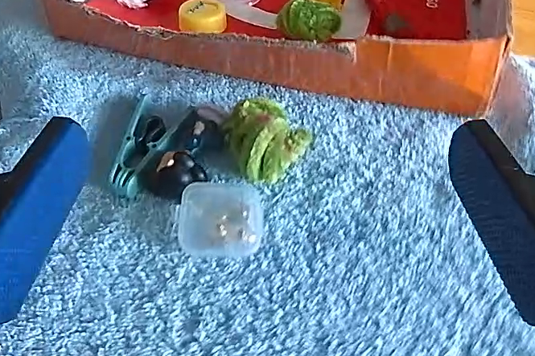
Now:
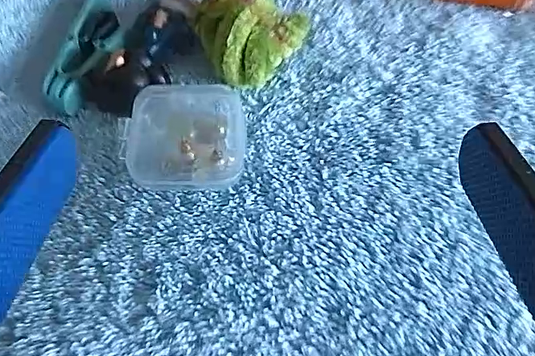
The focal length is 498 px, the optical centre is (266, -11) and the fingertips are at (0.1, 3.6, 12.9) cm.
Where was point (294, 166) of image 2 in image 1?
[297, 241]
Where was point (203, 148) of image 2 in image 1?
[232, 227]
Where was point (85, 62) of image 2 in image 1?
[142, 159]
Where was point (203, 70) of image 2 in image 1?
[232, 167]
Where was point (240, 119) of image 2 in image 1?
[259, 206]
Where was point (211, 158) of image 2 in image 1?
[238, 234]
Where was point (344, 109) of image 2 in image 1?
[334, 199]
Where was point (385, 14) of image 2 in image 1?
[372, 120]
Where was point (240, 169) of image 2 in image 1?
[258, 243]
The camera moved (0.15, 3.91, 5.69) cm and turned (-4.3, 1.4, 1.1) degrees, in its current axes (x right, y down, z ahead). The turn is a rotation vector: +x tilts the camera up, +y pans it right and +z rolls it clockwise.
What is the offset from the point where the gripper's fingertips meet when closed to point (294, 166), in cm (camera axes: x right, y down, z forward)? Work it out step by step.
Same point in image 1: (297, 241)
Lens distortion: too large to triangulate
Estimated depth ≈ 14.3 cm
Right of the camera ≈ 0.9 cm
Down from the camera ≈ 5.3 cm
From the fingertips = (right, down, depth) - fingertips = (0.9, 5.3, 14.3) - (0.1, 3.6, 12.9) = (0.8, 1.7, 1.4) cm
Between the fingers? no
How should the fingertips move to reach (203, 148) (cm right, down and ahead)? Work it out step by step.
Same point in image 1: (232, 227)
Lens distortion: too large to triangulate
Estimated depth ≈ 13.6 cm
Right of the camera ≈ -1.8 cm
Down from the camera ≈ 4.5 cm
From the fingertips = (right, down, depth) - fingertips = (-1.8, 4.5, 13.6) - (0.1, 3.6, 12.9) = (-1.9, 0.9, 0.7) cm
Between the fingers? maybe
